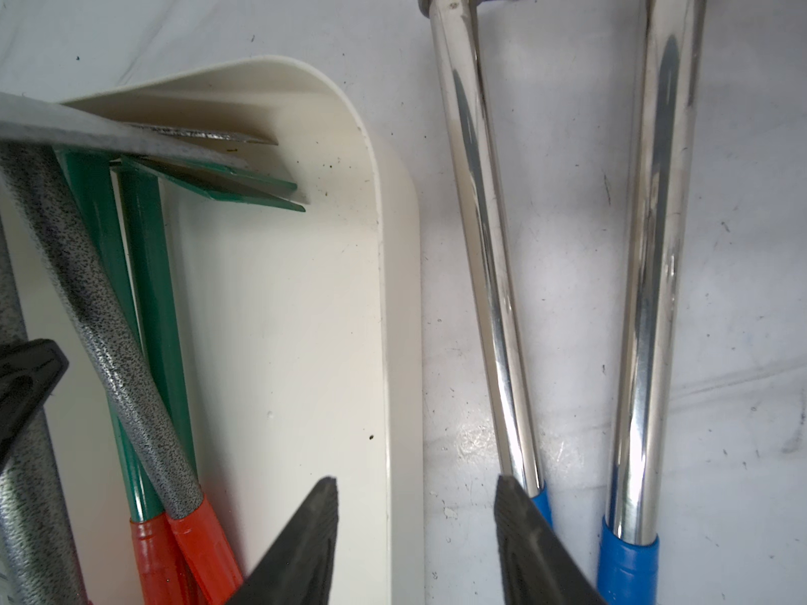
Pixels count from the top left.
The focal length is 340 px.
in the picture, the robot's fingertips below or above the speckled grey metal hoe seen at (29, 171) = below
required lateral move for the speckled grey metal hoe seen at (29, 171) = left
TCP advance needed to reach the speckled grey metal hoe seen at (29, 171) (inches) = 4.1
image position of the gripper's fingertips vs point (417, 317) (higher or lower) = lower
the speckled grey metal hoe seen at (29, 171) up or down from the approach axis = up
